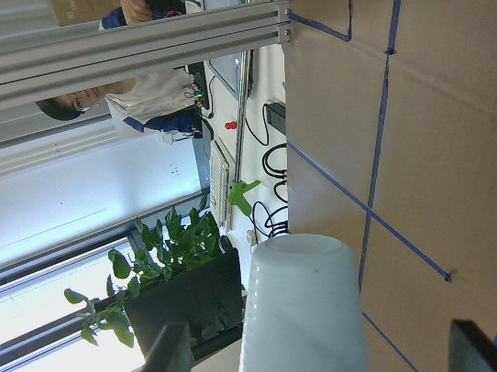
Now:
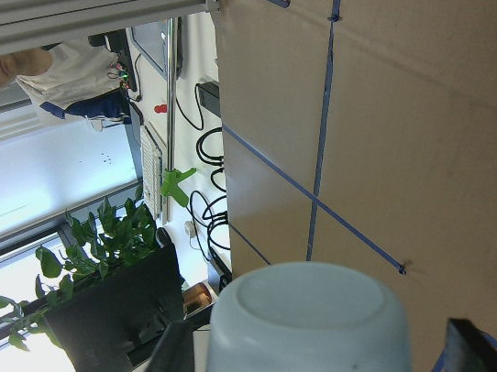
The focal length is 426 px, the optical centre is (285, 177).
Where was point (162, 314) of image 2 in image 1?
[223, 315]
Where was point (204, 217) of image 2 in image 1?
[265, 226]
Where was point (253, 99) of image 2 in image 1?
[316, 119]
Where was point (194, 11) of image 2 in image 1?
[267, 43]
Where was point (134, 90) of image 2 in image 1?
[207, 108]
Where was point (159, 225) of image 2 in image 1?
[222, 233]
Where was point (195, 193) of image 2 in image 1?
[258, 204]
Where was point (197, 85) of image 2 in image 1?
[265, 105]
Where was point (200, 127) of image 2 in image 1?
[265, 143]
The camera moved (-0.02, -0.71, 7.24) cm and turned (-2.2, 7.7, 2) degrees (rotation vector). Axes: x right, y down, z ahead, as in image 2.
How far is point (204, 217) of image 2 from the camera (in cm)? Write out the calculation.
Match in image 1: (265, 226)
Lens distortion: small
Without the rotation = (265, 226) rotated by (2.2, -7.7, -2) degrees = (209, 212)
Parallax in x = 209 - 204 = 5 px, too small to triangulate
Estimated depth ≈ 93.3 cm
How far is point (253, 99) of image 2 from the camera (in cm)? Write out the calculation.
Match in image 1: (316, 119)
Lens distortion: small
Without the rotation = (316, 119) rotated by (2.2, -7.7, -2) degrees = (256, 102)
Parallax in x = 256 - 253 = 3 px, too small to triangulate
Estimated depth ≈ 62.3 cm
